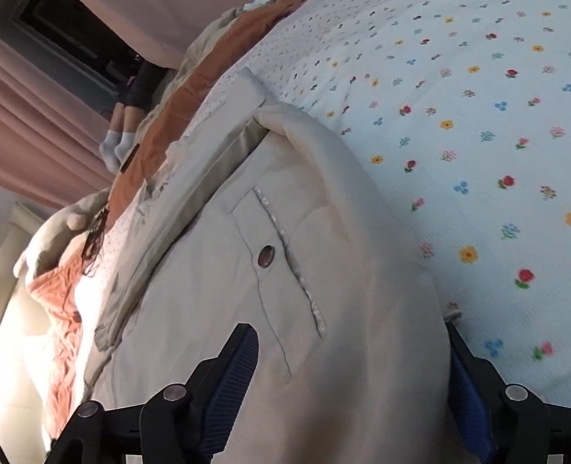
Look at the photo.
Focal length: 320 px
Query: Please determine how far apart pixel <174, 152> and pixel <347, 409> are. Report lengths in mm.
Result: Approximately 684 millimetres
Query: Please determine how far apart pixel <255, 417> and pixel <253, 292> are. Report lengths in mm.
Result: Approximately 79 millimetres
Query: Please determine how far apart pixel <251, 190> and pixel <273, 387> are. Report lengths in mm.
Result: Approximately 172 millimetres
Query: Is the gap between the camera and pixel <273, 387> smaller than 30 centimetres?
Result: Yes
